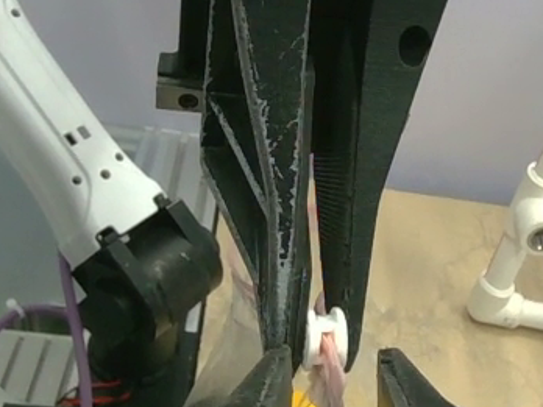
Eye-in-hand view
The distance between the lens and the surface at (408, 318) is 61.1 cm.
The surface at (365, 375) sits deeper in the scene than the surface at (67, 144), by 12.6 cm.
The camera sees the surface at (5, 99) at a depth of 42.6 cm.
